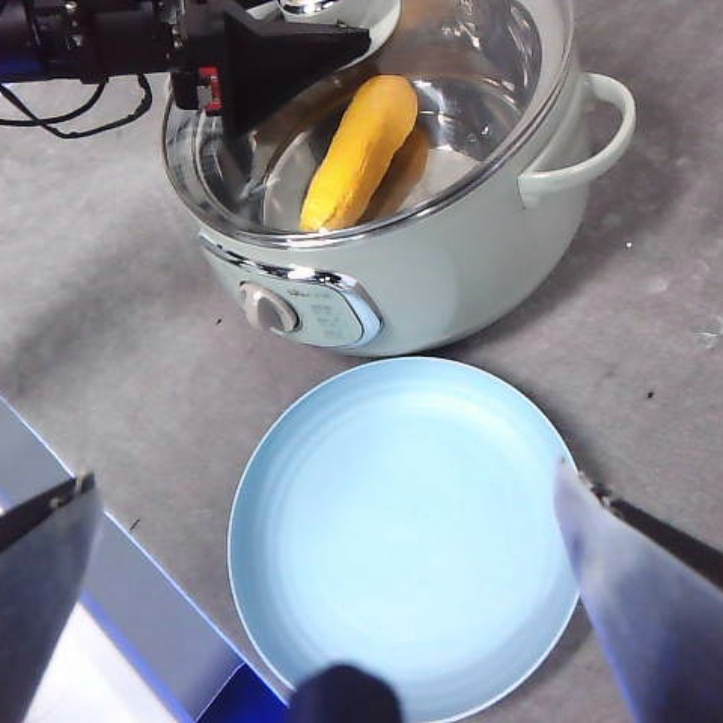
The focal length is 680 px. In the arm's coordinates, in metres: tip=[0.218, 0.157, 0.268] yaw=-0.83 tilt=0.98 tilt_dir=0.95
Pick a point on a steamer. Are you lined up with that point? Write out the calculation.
Steamer: pixel (440, 256)
Spot straight below the gripper: (475, 682)
Offset right in the picture ≈ 0.013 m, after correcting for the viewing angle (in raw pixels, the point is left of the landing spot)
Offset up in the picture ≈ 0.185 m
Picture right, in the arm's axes = (cos(yaw), sin(yaw)) = (cos(-0.83), sin(-0.83)) = (0.675, -0.738)
Picture up, in the arm's axes = (-sin(yaw), cos(yaw)) = (0.738, 0.675)
Move = offset right × picture right + offset up × picture up = 0.013 × (0.675, -0.738) + 0.185 × (0.738, 0.675) = (0.145, 0.115) m
New position = tip + move = (0.218, 0.157) + (0.145, 0.115) = (0.363, 0.272) m
Distance to move = √(0.145² + 0.115²) = 0.185 m
Lined up (within 0.02 m)? 0.185 ≥ 0.02, so no
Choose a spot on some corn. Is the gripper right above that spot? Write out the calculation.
Corn: pixel (357, 149)
Spot straight below the gripper: (475, 682)
Offset right in the picture ≈ -0.032 m
Offset up in the picture ≈ 0.288 m
Picture right, in the arm's axes = (cos(yaw), sin(yaw)) = (cos(-0.83), sin(-0.83)) = (0.675, -0.738)
Picture up, in the arm's axes = (-sin(yaw), cos(yaw)) = (0.738, 0.675)
Move = offset right × picture right + offset up × picture up = -0.032 × (0.675, -0.738) + 0.288 × (0.738, 0.675) = (0.191, 0.218) m
New position = tip + move = (0.218, 0.157) + (0.191, 0.218) = (0.409, 0.375) m
Distance to move = √(0.191² + 0.218²) = 0.290 m
Lined up (within 0.02 m)? 0.290 ≥ 0.02, so no
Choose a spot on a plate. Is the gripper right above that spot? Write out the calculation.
Plate: pixel (404, 527)
Spot straight below the gripper: (475, 682)
Offset right in the picture ≈ -0.032 m
Offset up in the picture ≈ 0.082 m
Picture right, in the arm's axes = (cos(yaw), sin(yaw)) = (cos(-0.83), sin(-0.83)) = (0.675, -0.738)
Picture up, in the arm's axes = (-sin(yaw), cos(yaw)) = (0.738, 0.675)
Move = offset right × picture right + offset up × picture up = -0.032 × (0.675, -0.738) + 0.082 × (0.738, 0.675) = (0.039, 0.079) m
New position = tip + move = (0.218, 0.157) + (0.039, 0.079) = (0.257, 0.236) m
Distance to move = √(0.039² + 0.079²) = 0.088 m
Lined up (within 0.02 m)? 0.088 ≥ 0.02, so no
